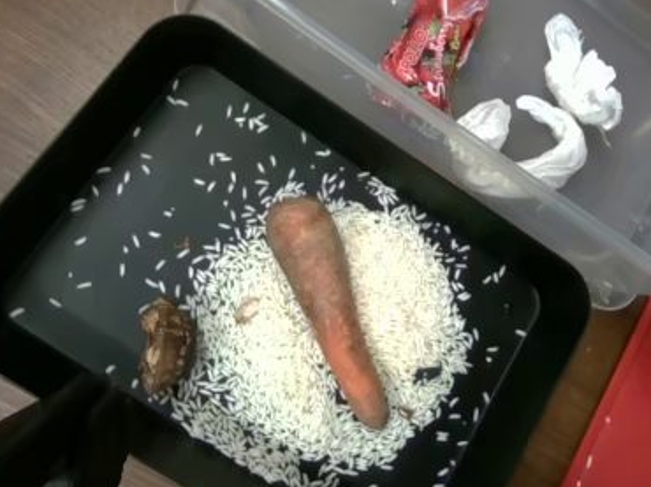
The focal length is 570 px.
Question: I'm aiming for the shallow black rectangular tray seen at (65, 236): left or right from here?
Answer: The shallow black rectangular tray seen at (65, 236)? left.

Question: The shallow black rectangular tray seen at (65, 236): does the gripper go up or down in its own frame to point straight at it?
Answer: Shift down.

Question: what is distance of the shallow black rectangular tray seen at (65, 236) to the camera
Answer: 30 centimetres, roughly.

